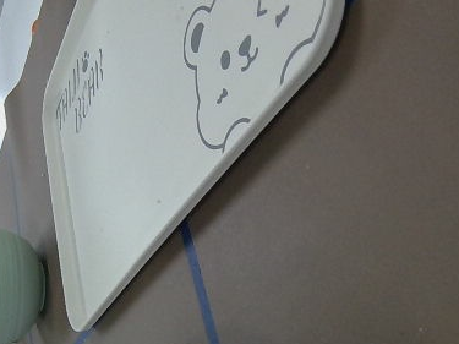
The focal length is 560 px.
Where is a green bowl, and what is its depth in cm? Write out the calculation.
Location: (11, 274)
Endpoints: (10, 231), (10, 342)
Apparent size = 342 - 231 = 111 px
Physical size ≈ 11.8 cm
Depth = focal length · physical size / apparent size = 560 · 11.8 / 111 = 59.5 cm
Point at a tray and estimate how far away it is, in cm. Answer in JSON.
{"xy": [194, 38], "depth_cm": 34.0}
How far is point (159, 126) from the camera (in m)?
0.379
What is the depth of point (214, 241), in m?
0.317
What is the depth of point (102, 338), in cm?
47.2
